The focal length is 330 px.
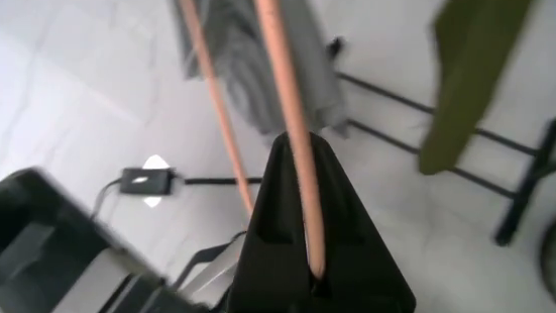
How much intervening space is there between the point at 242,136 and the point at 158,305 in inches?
34.48

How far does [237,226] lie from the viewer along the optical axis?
1114 millimetres

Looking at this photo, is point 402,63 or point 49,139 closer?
point 402,63

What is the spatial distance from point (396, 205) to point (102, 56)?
4.846 ft

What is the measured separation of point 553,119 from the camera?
0.926m

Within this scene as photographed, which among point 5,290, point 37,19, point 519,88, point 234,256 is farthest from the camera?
point 37,19

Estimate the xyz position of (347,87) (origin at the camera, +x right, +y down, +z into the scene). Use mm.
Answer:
(251, -250, 1181)

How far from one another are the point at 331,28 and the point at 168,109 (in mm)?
744

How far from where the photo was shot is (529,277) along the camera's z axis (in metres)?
0.871

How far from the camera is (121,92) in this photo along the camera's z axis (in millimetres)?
1437

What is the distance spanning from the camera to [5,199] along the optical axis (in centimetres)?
41.3

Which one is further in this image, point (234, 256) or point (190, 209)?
point (190, 209)

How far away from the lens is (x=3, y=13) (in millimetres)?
1859

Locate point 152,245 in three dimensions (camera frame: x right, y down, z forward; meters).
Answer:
(-0.455, 0.324, 1.167)

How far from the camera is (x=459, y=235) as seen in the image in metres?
0.942

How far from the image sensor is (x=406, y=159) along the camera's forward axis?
3.437ft

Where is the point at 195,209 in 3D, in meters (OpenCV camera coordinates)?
(-0.301, 0.192, 1.171)

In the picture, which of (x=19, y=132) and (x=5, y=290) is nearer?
(x=5, y=290)

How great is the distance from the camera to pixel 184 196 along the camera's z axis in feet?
3.934

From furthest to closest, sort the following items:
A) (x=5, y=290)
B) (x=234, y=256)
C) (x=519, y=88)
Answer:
(x=519, y=88) → (x=234, y=256) → (x=5, y=290)

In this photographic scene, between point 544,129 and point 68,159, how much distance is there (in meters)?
1.752

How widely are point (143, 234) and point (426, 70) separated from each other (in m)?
1.170

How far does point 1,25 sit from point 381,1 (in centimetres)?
210.4
